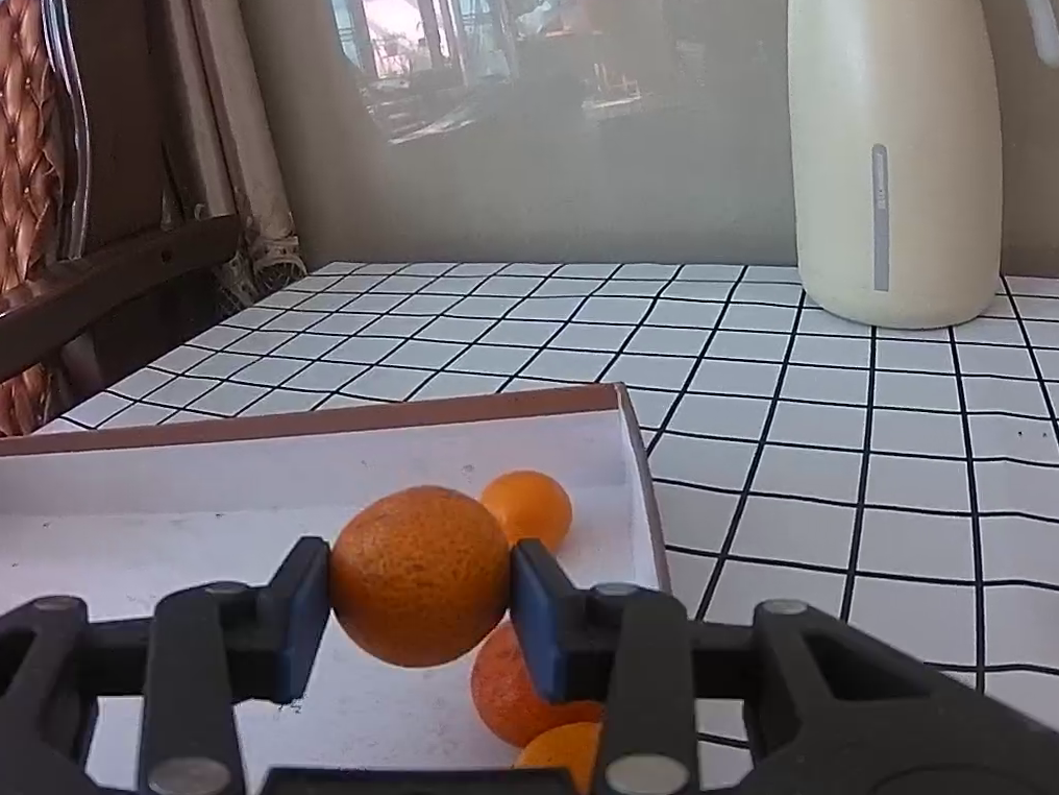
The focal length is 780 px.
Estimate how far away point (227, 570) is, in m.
0.30
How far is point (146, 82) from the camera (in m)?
0.66
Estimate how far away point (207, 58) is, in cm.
68.1
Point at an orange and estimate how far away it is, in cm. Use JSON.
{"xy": [419, 569], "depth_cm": 12.2}
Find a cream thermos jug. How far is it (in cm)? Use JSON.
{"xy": [894, 113], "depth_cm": 33.3}
